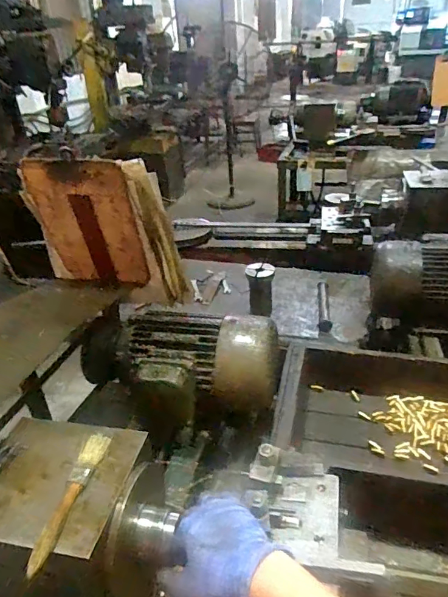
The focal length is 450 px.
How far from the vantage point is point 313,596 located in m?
0.361

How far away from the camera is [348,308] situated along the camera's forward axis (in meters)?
1.069

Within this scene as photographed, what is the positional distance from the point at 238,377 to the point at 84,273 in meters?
0.439

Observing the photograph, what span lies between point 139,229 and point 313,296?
476mm

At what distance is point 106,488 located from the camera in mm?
472

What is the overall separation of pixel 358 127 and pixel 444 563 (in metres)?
2.444

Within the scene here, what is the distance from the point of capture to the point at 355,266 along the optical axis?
1.256 meters

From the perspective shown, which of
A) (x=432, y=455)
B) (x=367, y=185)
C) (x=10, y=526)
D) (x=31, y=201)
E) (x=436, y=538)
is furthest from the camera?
(x=367, y=185)

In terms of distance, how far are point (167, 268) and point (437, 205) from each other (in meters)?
0.754

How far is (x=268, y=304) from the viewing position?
1.052m

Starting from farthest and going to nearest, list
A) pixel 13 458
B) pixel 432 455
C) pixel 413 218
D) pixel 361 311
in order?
1. pixel 413 218
2. pixel 361 311
3. pixel 432 455
4. pixel 13 458

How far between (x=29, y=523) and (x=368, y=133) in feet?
8.925

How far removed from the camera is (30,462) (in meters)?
0.509

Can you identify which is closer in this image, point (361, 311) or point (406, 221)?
point (361, 311)

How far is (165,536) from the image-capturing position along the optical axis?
47.9 centimetres

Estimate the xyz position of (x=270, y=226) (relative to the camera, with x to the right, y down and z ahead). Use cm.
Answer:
(15.5, -23.6, 149.8)

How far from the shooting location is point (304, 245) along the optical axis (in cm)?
137.0

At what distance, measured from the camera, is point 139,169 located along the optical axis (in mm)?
802

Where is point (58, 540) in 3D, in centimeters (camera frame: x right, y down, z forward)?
(-15.6, 22.8, 42.6)

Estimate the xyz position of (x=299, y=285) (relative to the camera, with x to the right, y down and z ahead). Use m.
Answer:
(0.193, -0.034, 1.160)

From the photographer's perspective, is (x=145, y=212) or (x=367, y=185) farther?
(x=367, y=185)

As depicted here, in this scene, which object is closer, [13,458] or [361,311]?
[13,458]

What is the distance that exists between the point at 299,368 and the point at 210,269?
1.668 feet
